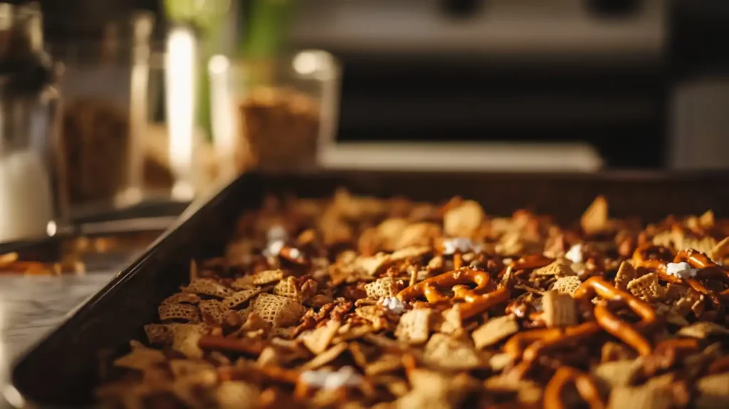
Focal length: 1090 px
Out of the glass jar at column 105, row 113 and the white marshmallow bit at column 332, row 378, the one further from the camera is the glass jar.
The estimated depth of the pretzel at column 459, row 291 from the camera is 18.4in.
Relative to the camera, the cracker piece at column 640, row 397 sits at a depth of 14.9in.
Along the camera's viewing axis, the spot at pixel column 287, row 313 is 18.2in out.
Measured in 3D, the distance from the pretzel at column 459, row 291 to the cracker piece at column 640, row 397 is 4.3in.
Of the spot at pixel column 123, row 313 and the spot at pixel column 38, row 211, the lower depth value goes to the spot at pixel column 123, row 313.
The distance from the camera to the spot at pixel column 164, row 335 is 17.6in.
